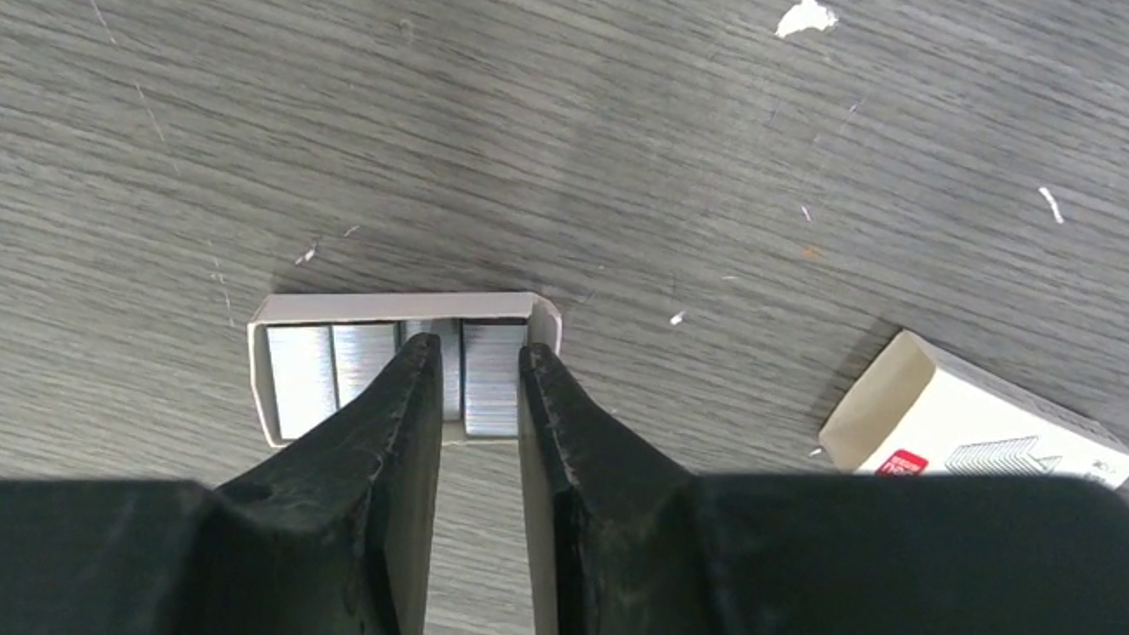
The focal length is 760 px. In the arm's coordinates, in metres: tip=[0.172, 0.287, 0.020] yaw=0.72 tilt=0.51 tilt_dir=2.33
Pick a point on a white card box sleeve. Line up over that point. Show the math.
White card box sleeve: pixel (964, 425)
Going straight down, the gripper lands at: (478, 345)
Gap right in the picture ~ 0.098 m
Gap up in the picture ~ -0.013 m
Picture right, in the arm's axes = (cos(yaw), sin(yaw)) = (cos(0.72), sin(0.72)) = (0.752, 0.659)
Picture up, in the arm's axes = (-sin(yaw), cos(yaw)) = (-0.659, 0.752)
Move = gap right * picture right + gap up * picture up = 0.098 * (0.752, 0.659) + (-0.013) * (-0.659, 0.752) = (0.082, 0.055) m
Target = tip + move = (0.172, 0.287) + (0.082, 0.055) = (0.254, 0.342) m
Length of the move = sqrt(0.082**2 + 0.055**2) = 0.099 m
Already lined up (within 0.02 m)? 0.099 >= 0.02, so no
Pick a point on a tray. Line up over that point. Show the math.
Tray: pixel (390, 307)
Going straight down, the gripper lands at: (478, 345)
Gap right in the picture ~ -0.017 m
Gap up in the picture ~ 0.007 m
Picture right, in the arm's axes = (cos(yaw), sin(yaw)) = (cos(0.72), sin(0.72)) = (0.752, 0.659)
Picture up, in the arm's axes = (-sin(yaw), cos(yaw)) = (-0.659, 0.752)
Move = gap right * picture right + gap up * picture up = -0.017 * (0.752, 0.659) + 0.007 * (-0.659, 0.752) = (-0.017, -0.006) m
Target = tip + move = (0.172, 0.287) + (-0.017, -0.006) = (0.155, 0.281) m
Length of the move = sqrt((-0.017)**2 + (-0.006)**2) = 0.018 m
Already lined up (within 0.02 m)? 0.018 < 0.02, so yes
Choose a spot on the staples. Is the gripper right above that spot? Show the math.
Staples: pixel (303, 373)
Going straight down, the gripper lands at: (478, 345)
Gap right in the picture ~ -0.036 m
Gap up in the picture ~ -0.006 m
Picture right, in the arm's axes = (cos(yaw), sin(yaw)) = (cos(0.72), sin(0.72)) = (0.752, 0.659)
Picture up, in the arm's axes = (-sin(yaw), cos(yaw)) = (-0.659, 0.752)
Move = gap right * picture right + gap up * picture up = -0.036 * (0.752, 0.659) + (-0.006) * (-0.659, 0.752) = (-0.023, -0.028) m
Target = tip + move = (0.172, 0.287) + (-0.023, -0.028) = (0.149, 0.259) m
Length of the move = sqrt((-0.023)**2 + (-0.028)**2) = 0.036 m
Lined up (within 0.02 m)? 0.036 >= 0.02, so no
